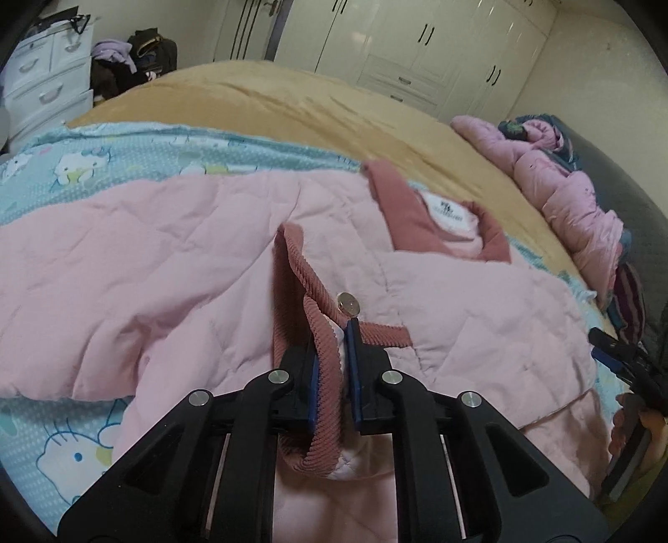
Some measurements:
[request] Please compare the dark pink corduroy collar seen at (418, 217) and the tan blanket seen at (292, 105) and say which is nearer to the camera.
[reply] dark pink corduroy collar
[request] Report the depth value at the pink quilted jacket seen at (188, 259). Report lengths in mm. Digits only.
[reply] 136
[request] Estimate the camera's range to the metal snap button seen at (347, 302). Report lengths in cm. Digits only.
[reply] 14.3
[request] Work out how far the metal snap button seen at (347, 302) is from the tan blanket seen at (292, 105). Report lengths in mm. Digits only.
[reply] 556
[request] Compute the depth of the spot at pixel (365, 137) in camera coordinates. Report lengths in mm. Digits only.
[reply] 493
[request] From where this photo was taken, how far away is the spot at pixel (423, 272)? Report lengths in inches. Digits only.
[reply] 7.3
